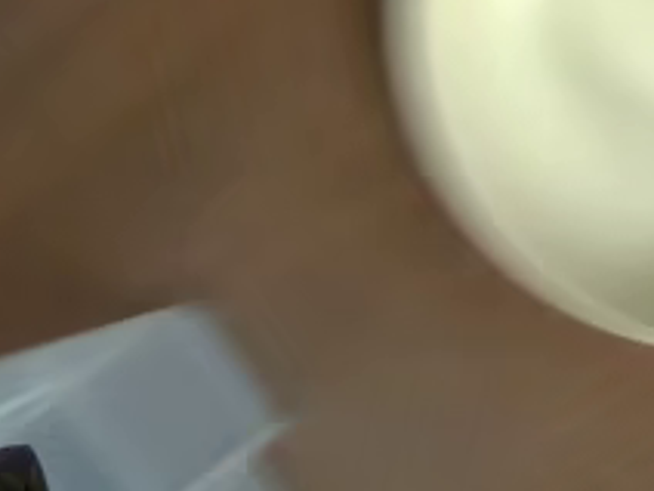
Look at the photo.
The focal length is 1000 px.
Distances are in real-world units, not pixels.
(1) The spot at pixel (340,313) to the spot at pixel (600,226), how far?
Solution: Just about 11.5 cm.
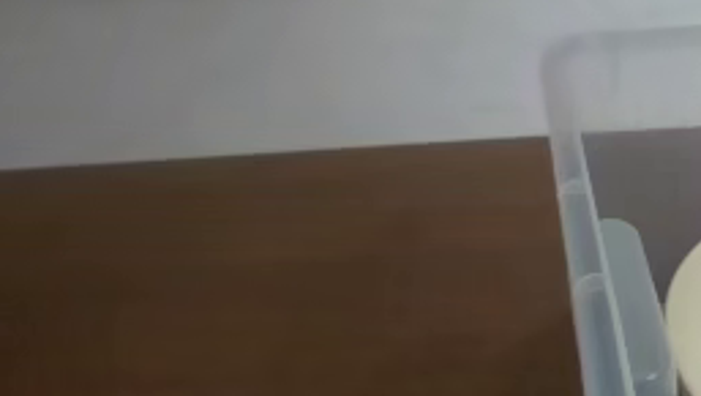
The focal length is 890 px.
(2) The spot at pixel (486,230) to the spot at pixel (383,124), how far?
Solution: Just about 15.9 cm.
